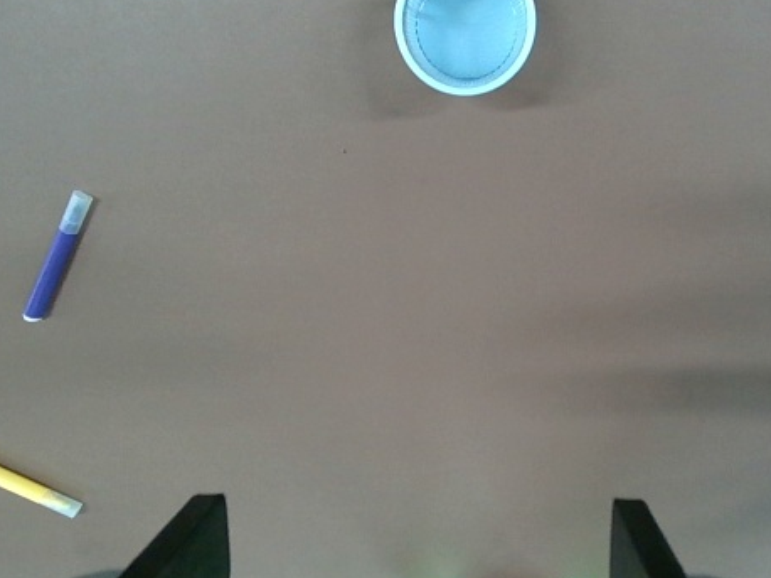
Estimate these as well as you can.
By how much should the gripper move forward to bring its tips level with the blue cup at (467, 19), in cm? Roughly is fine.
about 36 centimetres
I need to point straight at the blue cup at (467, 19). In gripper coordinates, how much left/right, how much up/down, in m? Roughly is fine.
right by 0.01 metres and up by 0.22 metres
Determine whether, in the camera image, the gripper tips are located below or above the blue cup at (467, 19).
below
